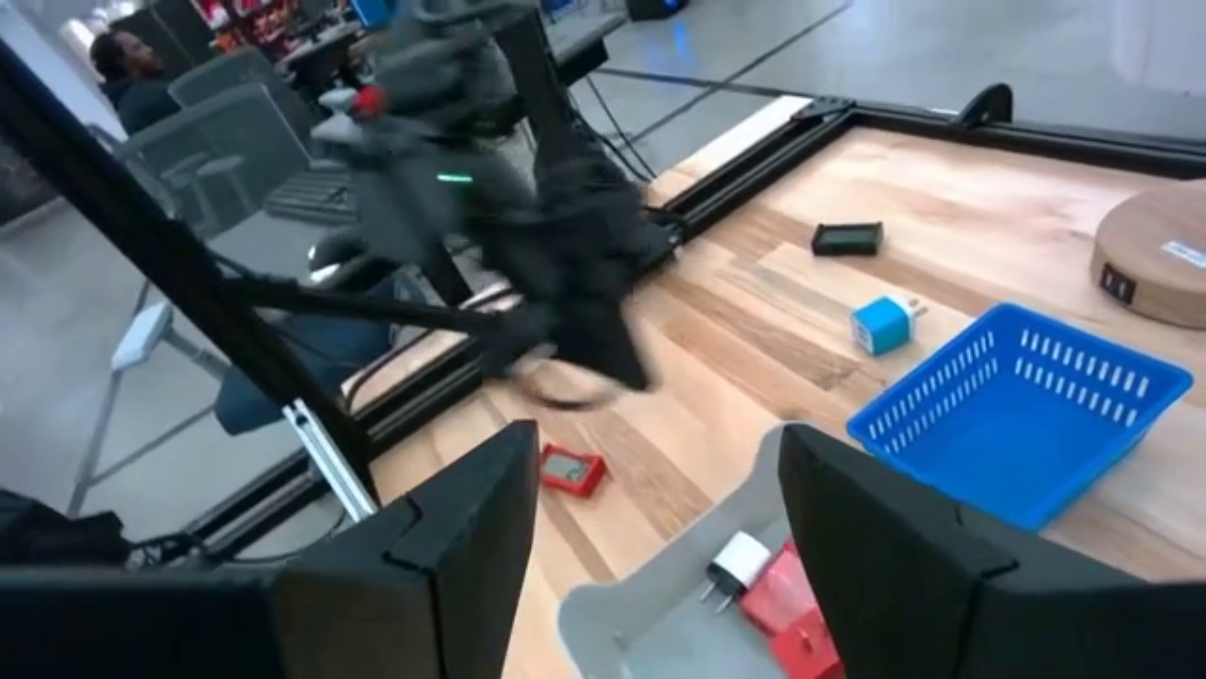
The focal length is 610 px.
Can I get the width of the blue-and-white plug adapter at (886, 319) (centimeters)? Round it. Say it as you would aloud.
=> Four centimetres.
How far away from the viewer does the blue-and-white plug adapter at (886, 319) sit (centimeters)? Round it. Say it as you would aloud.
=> Forty-nine centimetres.
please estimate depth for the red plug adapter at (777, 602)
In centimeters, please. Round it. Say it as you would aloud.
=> Thirty-seven centimetres.
